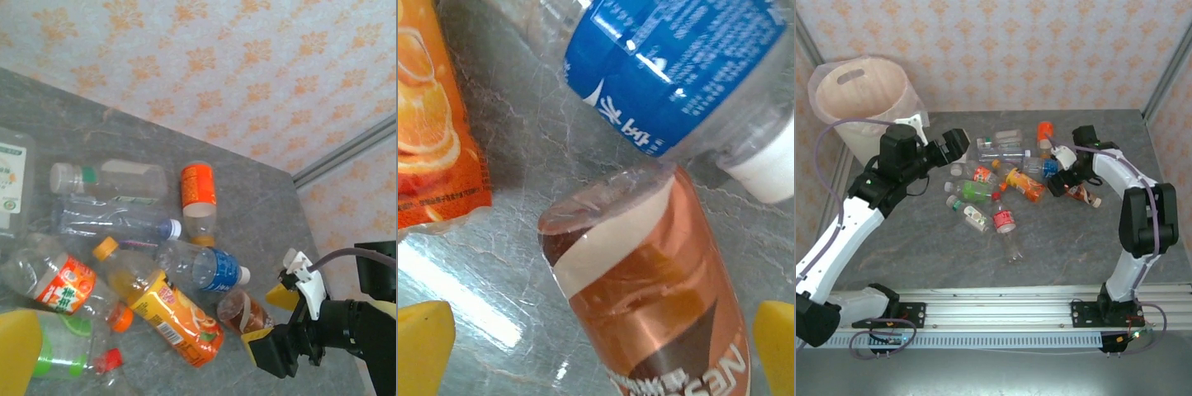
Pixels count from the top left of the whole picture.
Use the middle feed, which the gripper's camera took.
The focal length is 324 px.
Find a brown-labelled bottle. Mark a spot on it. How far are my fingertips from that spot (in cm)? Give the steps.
Where the fingertips would meet: pixel (603, 316), depth ≈ 9.3 cm
Brown-labelled bottle: pixel (652, 288), depth ≈ 9.3 cm
Forward = object depth − fingertip depth = 9.3 − 9.3 = 0.0 cm
Right of the fingertips ≈ 1.4 cm
Down from the fingertips ≈ -0.8 cm
Distance = √(forward² + right² + down²) = √(0.0² + 1.4² + (-0.8)²) = 1.6 cm
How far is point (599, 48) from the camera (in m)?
0.092
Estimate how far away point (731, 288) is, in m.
0.114
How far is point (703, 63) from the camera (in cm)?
8.6
